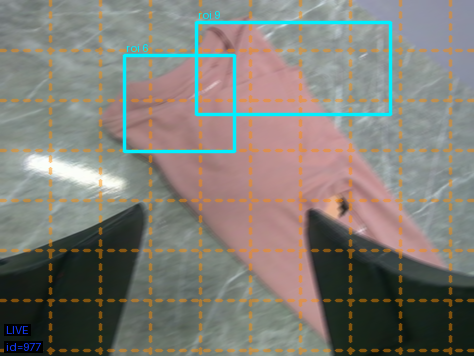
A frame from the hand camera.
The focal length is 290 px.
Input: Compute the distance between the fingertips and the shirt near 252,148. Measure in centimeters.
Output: about 23.2 cm
